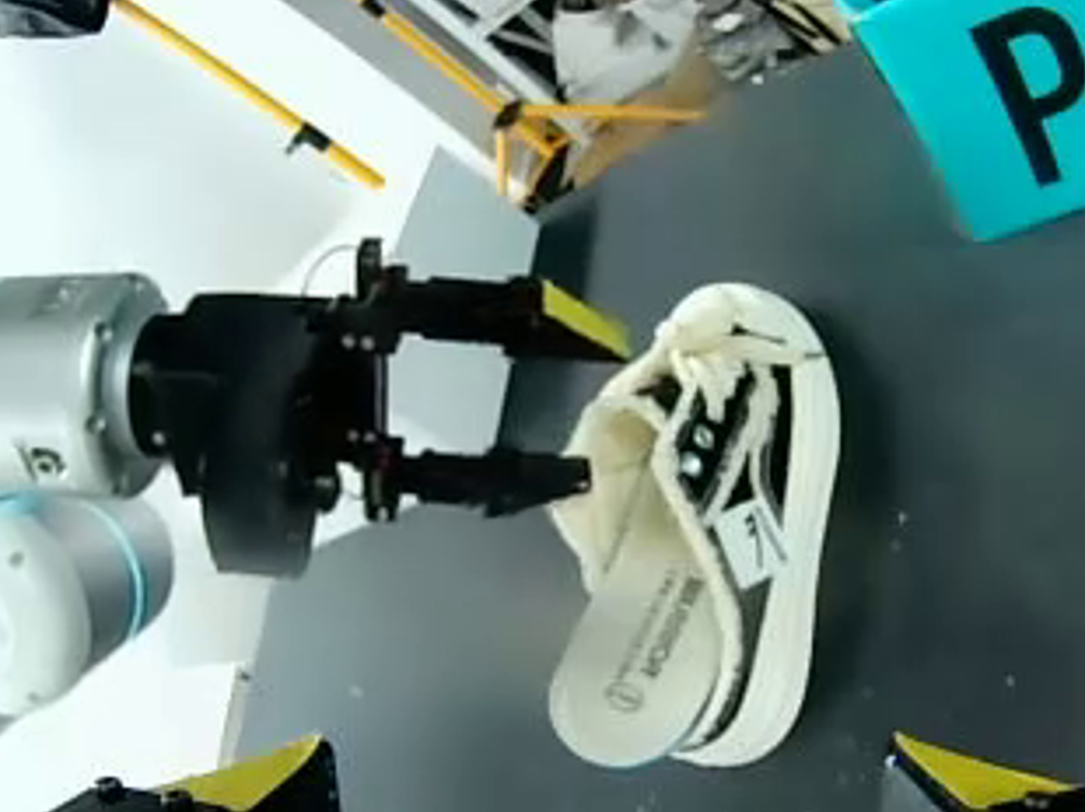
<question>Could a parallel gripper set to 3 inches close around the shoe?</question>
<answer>No</answer>
